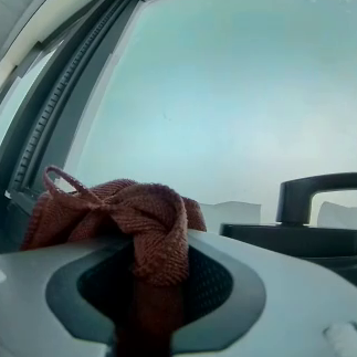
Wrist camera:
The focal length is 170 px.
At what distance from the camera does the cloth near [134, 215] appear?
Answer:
9 cm.
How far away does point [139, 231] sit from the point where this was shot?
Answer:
Close to 9 cm.
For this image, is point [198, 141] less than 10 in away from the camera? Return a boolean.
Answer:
True
